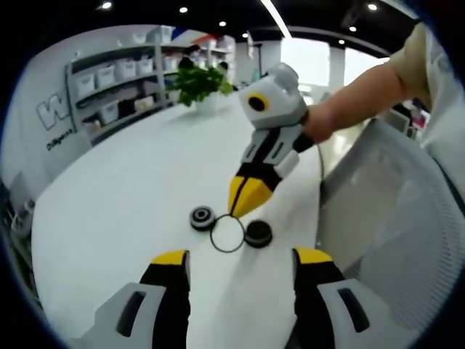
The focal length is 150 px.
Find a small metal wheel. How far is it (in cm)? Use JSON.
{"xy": [202, 218], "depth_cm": 22.9}
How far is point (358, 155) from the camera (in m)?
0.23
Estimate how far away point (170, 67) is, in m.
1.89
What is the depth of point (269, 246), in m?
0.21
